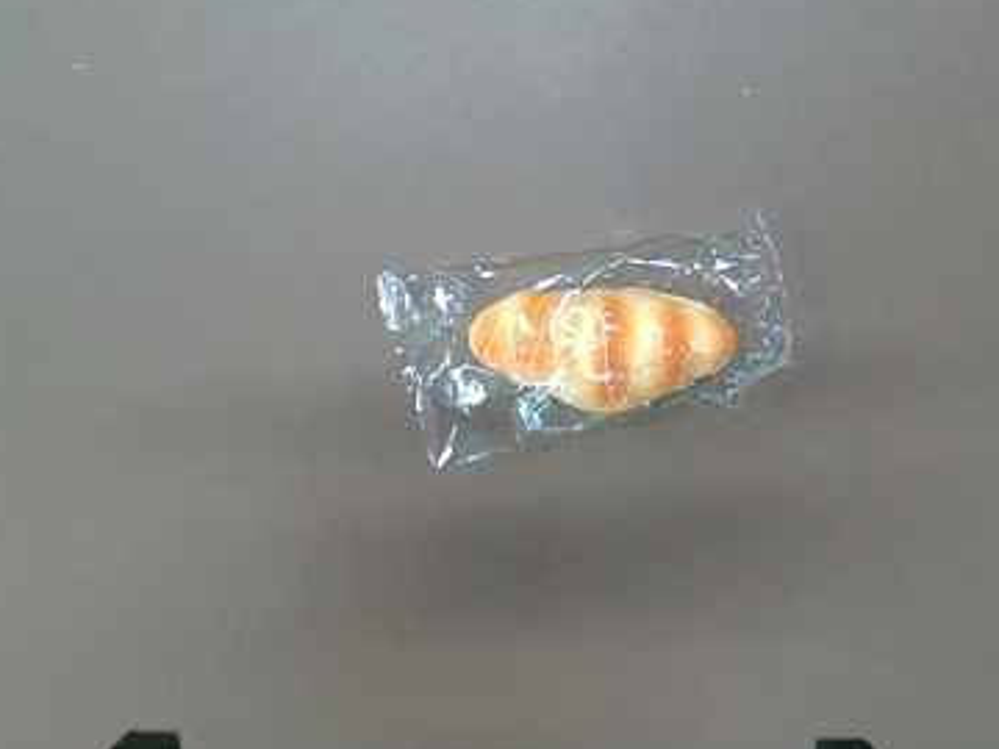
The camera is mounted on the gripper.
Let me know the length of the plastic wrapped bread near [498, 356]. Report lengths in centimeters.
20.0 cm
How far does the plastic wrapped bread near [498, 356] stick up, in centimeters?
4.2 cm
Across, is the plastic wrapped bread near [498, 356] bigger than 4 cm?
yes
